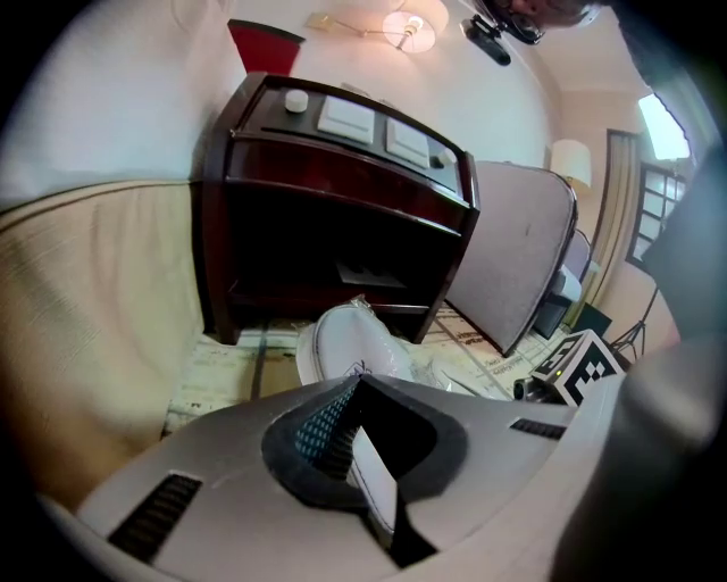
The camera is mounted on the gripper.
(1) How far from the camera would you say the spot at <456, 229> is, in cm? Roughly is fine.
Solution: Approximately 33 centimetres.
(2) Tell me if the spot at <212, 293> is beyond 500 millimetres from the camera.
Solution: No.
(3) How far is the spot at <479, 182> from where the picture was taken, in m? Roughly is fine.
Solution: Approximately 0.62 metres.
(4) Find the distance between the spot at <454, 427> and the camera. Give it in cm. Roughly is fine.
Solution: Approximately 5 centimetres.
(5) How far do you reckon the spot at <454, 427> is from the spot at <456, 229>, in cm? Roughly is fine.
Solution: Approximately 37 centimetres.
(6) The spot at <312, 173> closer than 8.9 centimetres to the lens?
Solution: No.
